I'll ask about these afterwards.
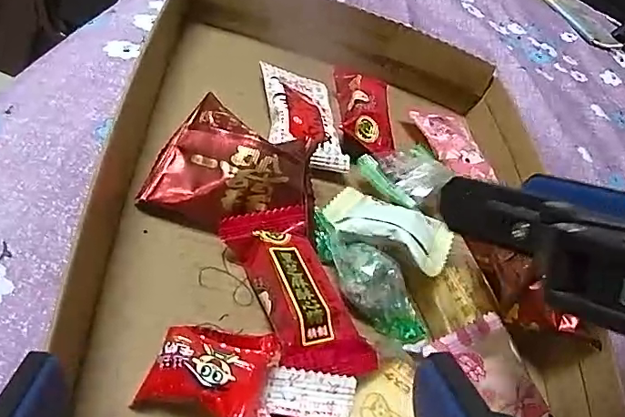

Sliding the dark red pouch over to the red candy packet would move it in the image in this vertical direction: down.
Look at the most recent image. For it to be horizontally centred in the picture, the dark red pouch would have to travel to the right.
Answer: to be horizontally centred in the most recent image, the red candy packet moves right.
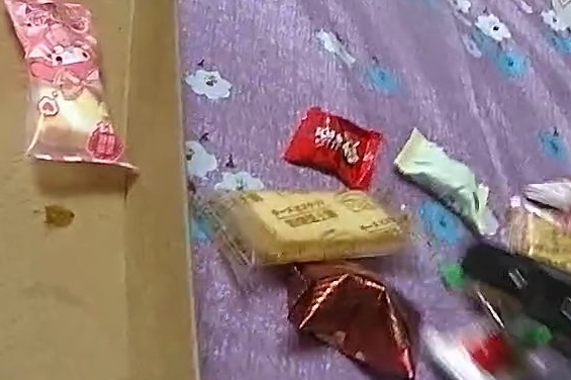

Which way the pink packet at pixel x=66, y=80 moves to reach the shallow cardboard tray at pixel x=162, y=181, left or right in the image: right.
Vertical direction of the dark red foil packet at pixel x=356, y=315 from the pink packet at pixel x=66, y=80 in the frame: down
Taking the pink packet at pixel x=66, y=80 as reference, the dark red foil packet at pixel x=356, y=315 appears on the right side in the photo.
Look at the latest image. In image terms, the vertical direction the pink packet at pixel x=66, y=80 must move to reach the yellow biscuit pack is down.
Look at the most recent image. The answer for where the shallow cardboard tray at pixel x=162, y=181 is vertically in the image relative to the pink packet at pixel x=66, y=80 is down.
